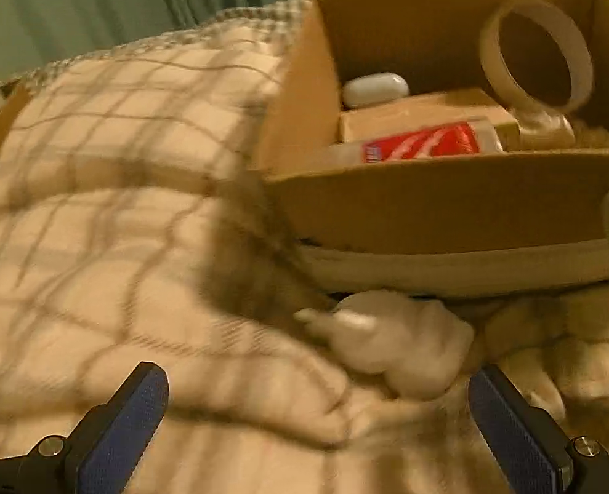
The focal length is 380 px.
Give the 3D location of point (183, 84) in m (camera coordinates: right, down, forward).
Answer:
(-0.099, -0.133, 0.278)

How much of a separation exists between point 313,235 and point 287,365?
0.05 m

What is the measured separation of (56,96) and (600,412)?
461 millimetres

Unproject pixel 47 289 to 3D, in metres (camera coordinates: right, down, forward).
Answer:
(-0.129, 0.020, 0.157)

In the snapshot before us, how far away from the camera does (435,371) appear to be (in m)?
0.15

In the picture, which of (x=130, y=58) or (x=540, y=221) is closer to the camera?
(x=540, y=221)

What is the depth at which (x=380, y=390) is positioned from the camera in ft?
0.52

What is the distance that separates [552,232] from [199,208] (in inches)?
6.80

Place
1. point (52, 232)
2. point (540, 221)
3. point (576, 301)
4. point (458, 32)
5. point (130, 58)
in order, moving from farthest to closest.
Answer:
point (130, 58), point (458, 32), point (52, 232), point (576, 301), point (540, 221)

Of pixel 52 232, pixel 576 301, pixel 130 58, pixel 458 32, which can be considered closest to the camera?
pixel 576 301

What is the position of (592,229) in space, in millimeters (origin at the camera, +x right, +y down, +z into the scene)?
(112, -8, 117)

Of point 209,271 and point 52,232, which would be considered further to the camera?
point 52,232

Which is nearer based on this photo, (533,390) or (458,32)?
(533,390)

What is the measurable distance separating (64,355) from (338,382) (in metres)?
0.11

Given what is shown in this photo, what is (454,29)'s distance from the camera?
22.3 cm

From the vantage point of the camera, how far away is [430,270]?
5.91 inches

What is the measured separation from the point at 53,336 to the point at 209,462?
0.09 meters

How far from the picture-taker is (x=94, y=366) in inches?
4.83

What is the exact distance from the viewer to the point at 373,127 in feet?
0.72

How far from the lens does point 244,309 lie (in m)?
0.17

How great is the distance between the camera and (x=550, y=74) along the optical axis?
0.764 feet

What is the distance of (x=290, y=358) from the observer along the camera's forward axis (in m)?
0.14

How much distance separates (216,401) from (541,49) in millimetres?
308
